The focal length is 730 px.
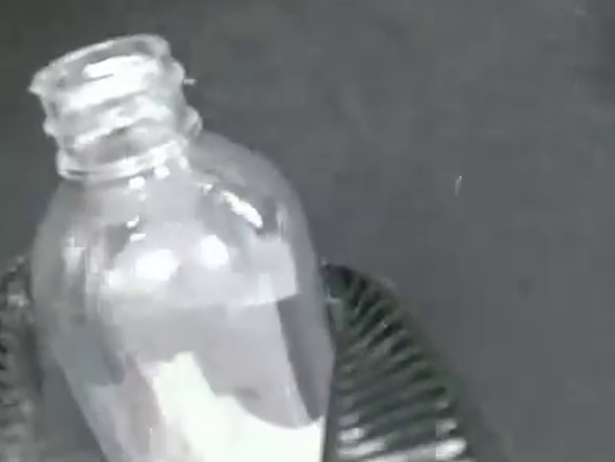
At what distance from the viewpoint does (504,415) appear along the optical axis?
20.0cm

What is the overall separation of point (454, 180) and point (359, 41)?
4.1 cm

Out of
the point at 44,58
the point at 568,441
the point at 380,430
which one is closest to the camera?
the point at 380,430

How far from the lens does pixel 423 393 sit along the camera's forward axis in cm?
9.7

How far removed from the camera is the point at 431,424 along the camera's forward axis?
9.3cm

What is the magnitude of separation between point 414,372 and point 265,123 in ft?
0.253

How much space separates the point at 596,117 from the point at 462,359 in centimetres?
6.8

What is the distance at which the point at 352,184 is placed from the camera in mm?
171

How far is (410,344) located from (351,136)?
7.4 centimetres

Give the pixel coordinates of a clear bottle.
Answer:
[173,294]

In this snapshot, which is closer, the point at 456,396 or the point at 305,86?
the point at 456,396

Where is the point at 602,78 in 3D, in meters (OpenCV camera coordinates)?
(0.071, -0.037, 0.186)

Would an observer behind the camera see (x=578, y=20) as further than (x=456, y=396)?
Yes

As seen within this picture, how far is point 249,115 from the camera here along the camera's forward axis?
0.159 metres

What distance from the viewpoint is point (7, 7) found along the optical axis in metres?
0.138

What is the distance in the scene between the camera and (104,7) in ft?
0.472

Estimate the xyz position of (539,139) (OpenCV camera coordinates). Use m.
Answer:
(0.056, -0.022, 0.184)

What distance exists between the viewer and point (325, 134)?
16.6 cm
